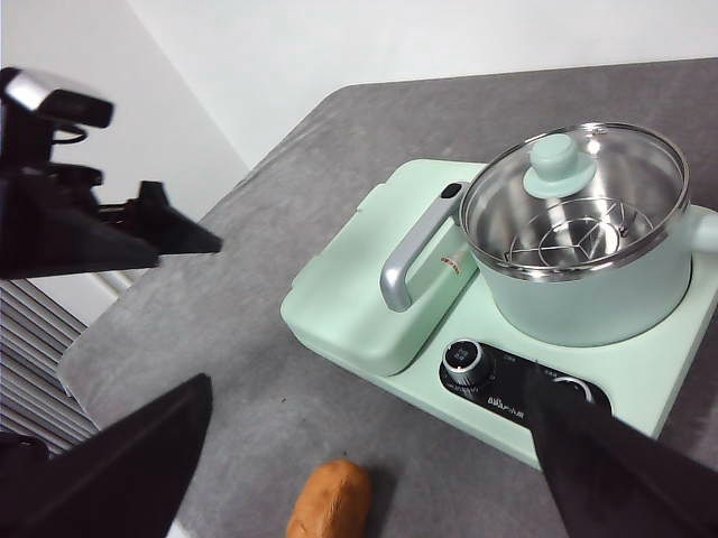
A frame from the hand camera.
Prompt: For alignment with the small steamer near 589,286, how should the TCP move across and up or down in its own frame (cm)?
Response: The gripper should go 14.4 centimetres to the right and 5.9 centimetres down.

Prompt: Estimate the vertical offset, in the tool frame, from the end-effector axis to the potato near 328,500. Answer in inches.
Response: The up/down move of the end effector in its own frame that lines it up with the potato near 328,500 is 9.6 inches down.

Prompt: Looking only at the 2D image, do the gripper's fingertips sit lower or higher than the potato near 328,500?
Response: The gripper's fingertips are higher in the 2D image.

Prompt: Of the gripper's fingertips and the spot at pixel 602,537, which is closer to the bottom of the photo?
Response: The spot at pixel 602,537 is closer to the bottom edge than the gripper's fingertips.

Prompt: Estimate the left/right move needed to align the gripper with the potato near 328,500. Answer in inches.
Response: 1.3 inches to the left, roughly.

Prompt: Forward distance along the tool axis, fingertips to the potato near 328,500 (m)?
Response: Approximately 0.202 metres.

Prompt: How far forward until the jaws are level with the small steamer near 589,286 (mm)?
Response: Roughly 200 millimetres.

